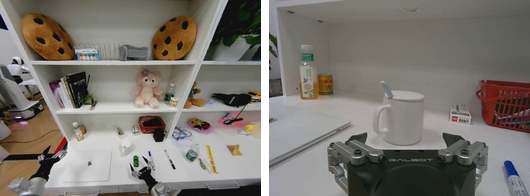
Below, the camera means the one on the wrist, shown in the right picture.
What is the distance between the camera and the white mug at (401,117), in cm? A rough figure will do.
30
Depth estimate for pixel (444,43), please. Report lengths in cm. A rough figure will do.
60
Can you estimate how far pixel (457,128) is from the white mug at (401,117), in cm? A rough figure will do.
19
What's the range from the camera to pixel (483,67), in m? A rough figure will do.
0.56
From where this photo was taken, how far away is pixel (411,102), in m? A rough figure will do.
0.30
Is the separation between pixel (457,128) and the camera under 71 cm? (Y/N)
Y.
